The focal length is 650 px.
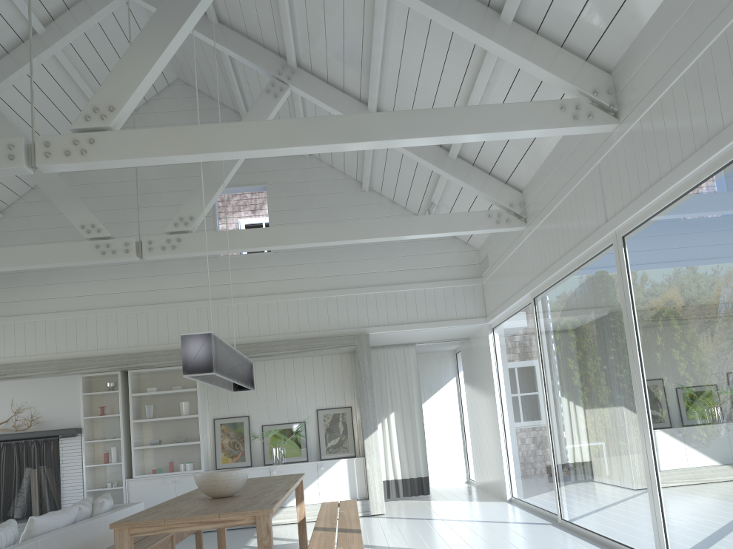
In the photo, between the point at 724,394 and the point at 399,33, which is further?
the point at 399,33

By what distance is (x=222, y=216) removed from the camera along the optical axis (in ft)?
42.1

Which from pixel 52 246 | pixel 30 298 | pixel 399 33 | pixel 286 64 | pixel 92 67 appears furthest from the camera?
pixel 30 298

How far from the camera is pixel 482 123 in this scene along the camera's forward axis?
4625mm

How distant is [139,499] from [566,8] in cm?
746

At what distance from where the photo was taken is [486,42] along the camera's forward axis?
482 cm

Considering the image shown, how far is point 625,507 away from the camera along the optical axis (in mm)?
4879

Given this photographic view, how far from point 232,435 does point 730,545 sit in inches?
261

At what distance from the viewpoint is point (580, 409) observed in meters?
5.74

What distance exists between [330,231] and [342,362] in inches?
113

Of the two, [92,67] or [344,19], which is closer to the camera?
[344,19]

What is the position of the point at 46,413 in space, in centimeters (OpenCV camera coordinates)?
(-430, 187, 862)

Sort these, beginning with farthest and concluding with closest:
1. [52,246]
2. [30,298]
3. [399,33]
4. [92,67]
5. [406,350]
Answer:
[406,350] → [30,298] → [92,67] → [52,246] → [399,33]

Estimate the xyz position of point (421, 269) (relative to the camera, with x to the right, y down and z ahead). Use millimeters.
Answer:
(768, -62, 9140)

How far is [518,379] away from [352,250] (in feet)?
9.55

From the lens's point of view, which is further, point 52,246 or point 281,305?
point 281,305

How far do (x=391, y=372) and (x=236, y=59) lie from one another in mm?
4957

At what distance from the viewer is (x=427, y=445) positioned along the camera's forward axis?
11580 mm

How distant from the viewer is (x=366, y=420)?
8.55 meters

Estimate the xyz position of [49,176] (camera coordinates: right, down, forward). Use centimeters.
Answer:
(-325, -100, 687)

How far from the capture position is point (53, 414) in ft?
28.3

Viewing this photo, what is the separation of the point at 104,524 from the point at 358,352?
13.1 feet

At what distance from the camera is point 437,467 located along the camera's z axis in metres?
11.5
